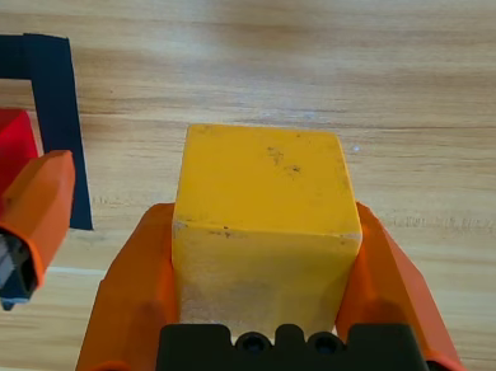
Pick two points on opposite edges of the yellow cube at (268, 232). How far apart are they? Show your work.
Actual size ≈ 4.2 cm
Endpoints: (173, 227), (361, 237)
Size in pixels = √((361 - 173)² + (237 - 227)²) = 188 px
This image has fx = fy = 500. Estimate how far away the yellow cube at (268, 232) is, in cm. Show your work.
Distance = focal length × actual size / size in pixels = 500 × 4.2 / 188 = 11.2 cm
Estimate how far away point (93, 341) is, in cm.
9.4
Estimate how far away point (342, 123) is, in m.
0.23
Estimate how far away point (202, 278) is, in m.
0.12
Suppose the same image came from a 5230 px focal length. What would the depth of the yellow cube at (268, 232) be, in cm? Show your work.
Distance = focal length × actual size / size in pixels = 5230 × 4.2 / 188 = 116.8 cm
